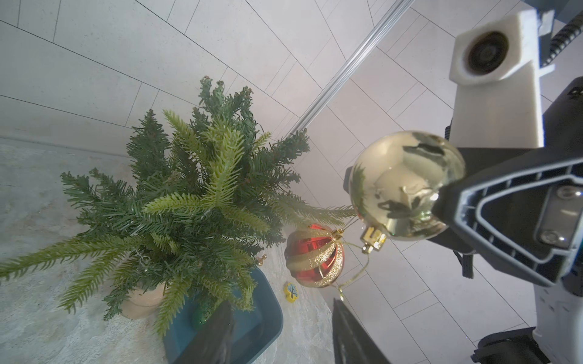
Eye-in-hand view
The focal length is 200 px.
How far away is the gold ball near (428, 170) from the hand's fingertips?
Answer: 3.6 in.
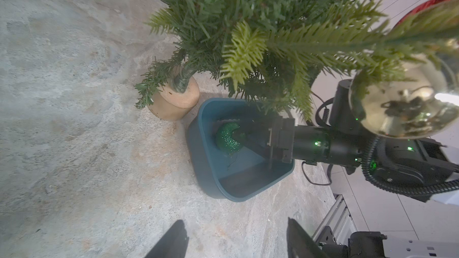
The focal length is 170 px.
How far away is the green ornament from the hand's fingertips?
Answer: 8.8 in.
